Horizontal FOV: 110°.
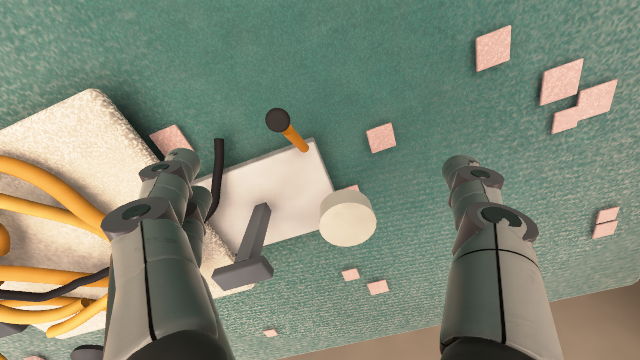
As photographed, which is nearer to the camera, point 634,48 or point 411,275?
point 634,48

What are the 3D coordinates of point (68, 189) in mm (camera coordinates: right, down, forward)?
(-253, 10, 229)

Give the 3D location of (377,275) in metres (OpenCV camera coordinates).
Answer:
(0.097, 0.161, 0.383)

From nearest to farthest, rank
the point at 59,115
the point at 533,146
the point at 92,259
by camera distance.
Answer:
1. the point at 59,115
2. the point at 533,146
3. the point at 92,259

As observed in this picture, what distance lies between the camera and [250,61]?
219 mm

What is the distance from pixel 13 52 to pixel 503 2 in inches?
17.58

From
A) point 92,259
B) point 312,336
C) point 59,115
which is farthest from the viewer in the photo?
point 312,336

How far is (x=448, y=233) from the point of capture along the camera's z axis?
13.34 inches

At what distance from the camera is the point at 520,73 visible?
0.23 metres

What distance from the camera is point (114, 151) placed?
0.731 feet

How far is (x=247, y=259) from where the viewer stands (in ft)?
0.65

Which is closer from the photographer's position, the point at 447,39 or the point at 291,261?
the point at 447,39

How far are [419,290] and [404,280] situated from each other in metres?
0.04

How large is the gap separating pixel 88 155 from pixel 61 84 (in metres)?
0.07

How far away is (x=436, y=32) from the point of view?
0.692ft

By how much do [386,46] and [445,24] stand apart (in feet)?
0.18

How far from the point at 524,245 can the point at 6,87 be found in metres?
0.42

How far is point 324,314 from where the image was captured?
0.44 meters

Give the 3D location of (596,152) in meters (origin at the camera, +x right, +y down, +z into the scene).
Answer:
(0.337, -0.034, 0.278)

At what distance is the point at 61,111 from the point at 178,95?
9.4 centimetres

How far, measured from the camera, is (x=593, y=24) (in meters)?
0.21

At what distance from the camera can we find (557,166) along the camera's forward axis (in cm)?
28.6

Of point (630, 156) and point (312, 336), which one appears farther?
point (312, 336)
